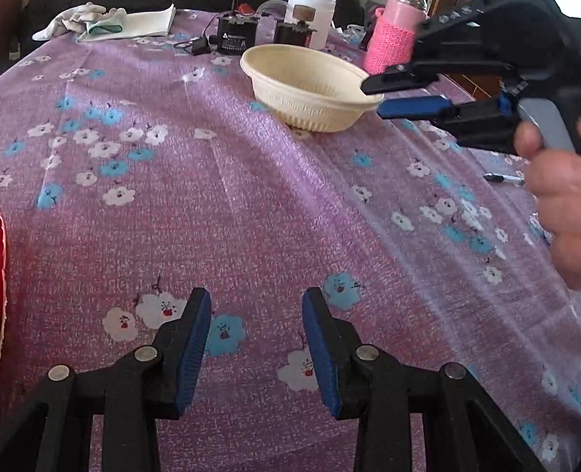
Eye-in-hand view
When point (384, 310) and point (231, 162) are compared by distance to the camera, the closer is point (384, 310).
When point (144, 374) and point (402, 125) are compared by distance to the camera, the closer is point (144, 374).
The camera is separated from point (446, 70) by 14.2 cm.
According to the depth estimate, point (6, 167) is 15.6 cm from the camera.
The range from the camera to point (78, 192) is 16.3 cm.
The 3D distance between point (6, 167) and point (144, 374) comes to 23.1 cm.
